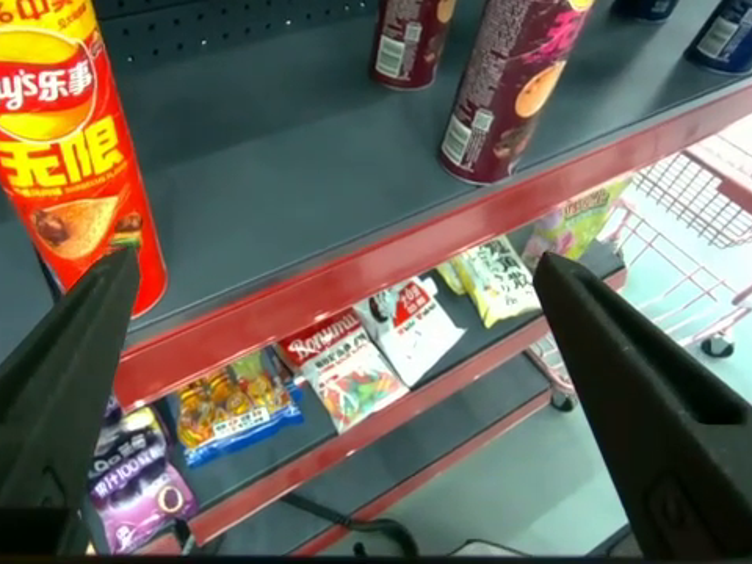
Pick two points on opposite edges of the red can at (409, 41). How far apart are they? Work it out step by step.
Real size ~ 6.2 cm
Edge pixels: (374, 36), (442, 47)
Apparent size = sqrt((442 - 374)**2 + (47 - 36)**2) = 69 px
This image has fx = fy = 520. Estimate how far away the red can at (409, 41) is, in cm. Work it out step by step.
Depth = focal length * real size / apparent size = 520 * 6.2 / 69 = 46.7 cm
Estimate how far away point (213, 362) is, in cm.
33.6
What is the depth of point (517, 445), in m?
1.282
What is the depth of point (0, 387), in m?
0.083
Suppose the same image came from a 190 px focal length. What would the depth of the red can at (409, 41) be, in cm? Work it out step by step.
Depth = focal length * real size / apparent size = 190 * 6.2 / 69 = 17.1 cm
